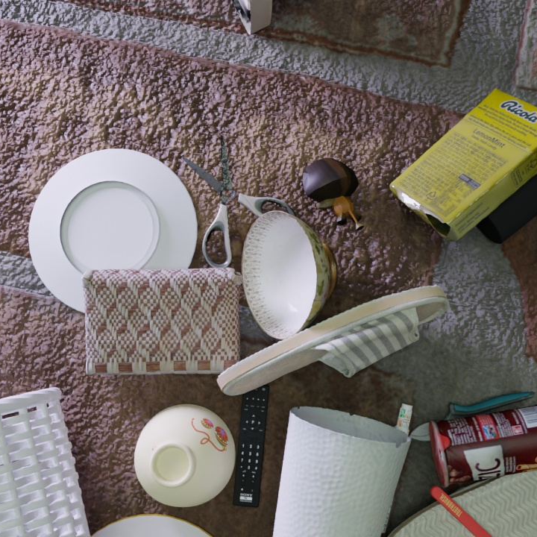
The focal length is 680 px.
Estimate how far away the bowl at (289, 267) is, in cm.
77.7
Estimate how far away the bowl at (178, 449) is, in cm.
76.8
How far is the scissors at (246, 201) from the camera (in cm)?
82.9
